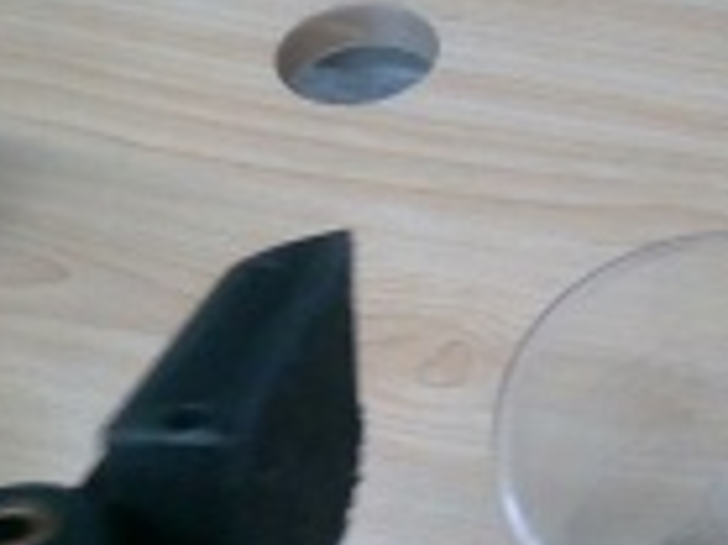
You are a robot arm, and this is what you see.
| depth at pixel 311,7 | 0.371m |
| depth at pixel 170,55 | 0.364m |
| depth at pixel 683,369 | 0.174m |
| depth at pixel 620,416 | 0.177m |
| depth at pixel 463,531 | 0.240m |
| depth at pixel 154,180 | 0.326m |
